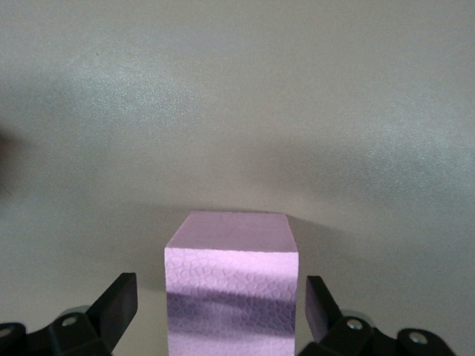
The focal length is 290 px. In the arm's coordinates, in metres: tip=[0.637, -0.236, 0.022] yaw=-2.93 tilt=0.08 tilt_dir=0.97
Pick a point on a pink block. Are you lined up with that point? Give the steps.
Pink block: at (230, 285)
Where the gripper would land: (221, 289)
Offset right in the picture ≈ 0.010 m
Offset up in the picture ≈ 0.021 m
Picture right, in the arm's axes = (cos(yaw), sin(yaw)) = (cos(-2.93), sin(-2.93)) = (-0.978, -0.210)
Picture up, in the arm's axes = (-sin(yaw), cos(yaw)) = (0.210, -0.978)
Move = offset right × picture right + offset up × picture up = 0.010 × (-0.978, -0.210) + 0.021 × (0.210, -0.978) = (-0.005, -0.023) m
Goal = tip + move = (0.637, -0.236) + (-0.005, -0.023) = (0.632, -0.259) m
Length of the move = √((-0.005)² + (-0.023)²) = 0.024 m
Lined up (within 0.02 m)? 0.024 ≥ 0.02, so no
